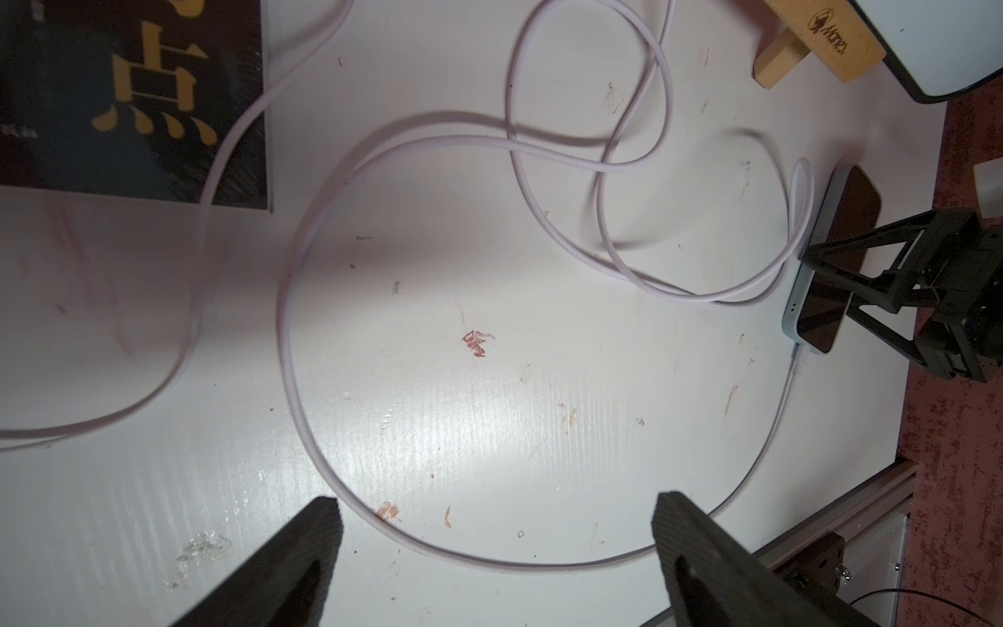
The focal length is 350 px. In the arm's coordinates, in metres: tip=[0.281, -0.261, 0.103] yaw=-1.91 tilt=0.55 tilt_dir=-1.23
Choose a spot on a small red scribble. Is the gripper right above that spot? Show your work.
Small red scribble: pixel (475, 338)
Spot straight below the gripper: (420, 396)
Error right in the image ≈ 0.029 m
Error up in the image ≈ 0.025 m
Image right, in the arm's axes = (cos(yaw), sin(yaw)) = (cos(-1.91), sin(-1.91)) = (-0.333, -0.943)
Image up, in the arm's axes = (-sin(yaw), cos(yaw)) = (0.943, -0.333)
Move = error right × image right + error up × image up = 0.029 × (-0.333, -0.943) + 0.025 × (0.943, -0.333) = (0.014, -0.036) m
Goal = tip + move = (0.281, -0.261) + (0.014, -0.036) = (0.295, -0.297) m
Length of the move = √(0.014² + (-0.036)²) = 0.039 m
Lined up (within 0.02 m)? 0.039 ≥ 0.02, so no
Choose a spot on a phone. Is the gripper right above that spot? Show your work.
Phone: pixel (851, 203)
Spot straight below the gripper: (420, 396)
Error right in the image ≈ 0.373 m
Error up in the image ≈ 0.108 m
Image right, in the arm's axes = (cos(yaw), sin(yaw)) = (cos(-1.91), sin(-1.91)) = (-0.333, -0.943)
Image up, in the arm's axes = (-sin(yaw), cos(yaw)) = (0.943, -0.333)
Move = error right × image right + error up × image up = 0.373 × (-0.333, -0.943) + 0.108 × (0.943, -0.333) = (-0.022, -0.388) m
Goal = tip + move = (0.281, -0.261) + (-0.022, -0.388) = (0.259, -0.649) m
Length of the move = √((-0.022)² + (-0.388)²) = 0.389 m
Lined up (within 0.02 m)? 0.389 ≥ 0.02, so no
